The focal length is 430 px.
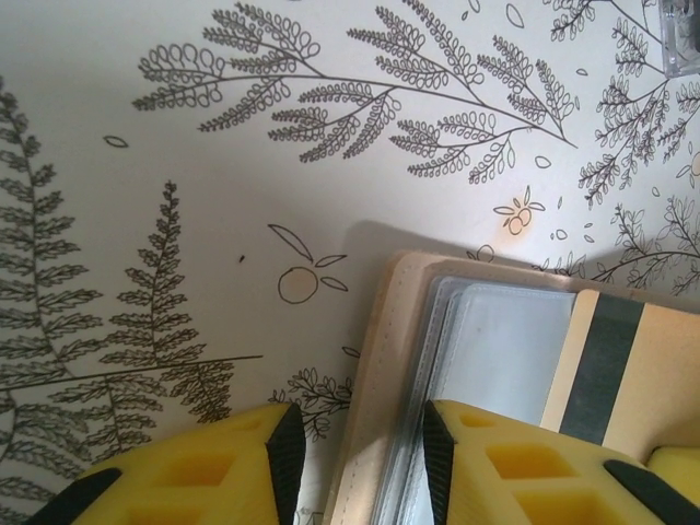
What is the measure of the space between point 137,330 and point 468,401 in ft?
0.254

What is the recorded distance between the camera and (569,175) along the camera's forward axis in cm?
12.2

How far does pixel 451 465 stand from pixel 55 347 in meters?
0.068

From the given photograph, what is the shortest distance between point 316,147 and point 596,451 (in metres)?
0.071

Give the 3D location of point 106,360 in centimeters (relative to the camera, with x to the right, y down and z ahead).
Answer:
(-4.2, 1.7, 7.3)

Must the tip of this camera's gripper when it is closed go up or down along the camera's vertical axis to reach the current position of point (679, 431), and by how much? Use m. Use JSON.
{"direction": "down", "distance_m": 0.020}

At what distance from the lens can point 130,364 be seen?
75 mm

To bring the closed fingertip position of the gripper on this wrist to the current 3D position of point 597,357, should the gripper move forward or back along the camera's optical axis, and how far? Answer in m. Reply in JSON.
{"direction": "forward", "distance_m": 0.035}

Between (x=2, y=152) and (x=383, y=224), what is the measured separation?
67 millimetres

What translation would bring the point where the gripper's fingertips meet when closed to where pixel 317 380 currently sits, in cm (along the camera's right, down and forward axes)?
(-1.0, -0.9, 0.0)

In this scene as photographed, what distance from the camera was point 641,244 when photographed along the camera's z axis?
148 millimetres

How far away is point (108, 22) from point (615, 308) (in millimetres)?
143

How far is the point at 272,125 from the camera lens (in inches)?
3.09

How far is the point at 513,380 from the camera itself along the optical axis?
113 mm

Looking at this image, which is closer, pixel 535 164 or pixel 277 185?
pixel 277 185

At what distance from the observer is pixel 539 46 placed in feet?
0.350

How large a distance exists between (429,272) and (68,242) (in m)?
0.069

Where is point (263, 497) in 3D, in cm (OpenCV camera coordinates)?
(-1.4, 3.5, 6.4)

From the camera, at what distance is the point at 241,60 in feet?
0.242

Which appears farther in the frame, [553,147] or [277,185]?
[553,147]

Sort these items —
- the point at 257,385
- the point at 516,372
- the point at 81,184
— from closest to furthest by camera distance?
the point at 81,184 → the point at 257,385 → the point at 516,372

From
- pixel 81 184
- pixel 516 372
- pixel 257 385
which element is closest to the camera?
pixel 81 184

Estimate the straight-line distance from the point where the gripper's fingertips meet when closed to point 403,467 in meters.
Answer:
0.018

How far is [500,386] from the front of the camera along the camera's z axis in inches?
4.37

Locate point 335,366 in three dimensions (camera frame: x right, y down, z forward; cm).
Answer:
(-0.4, 2.3, 9.6)

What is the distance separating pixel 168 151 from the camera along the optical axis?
0.071 meters
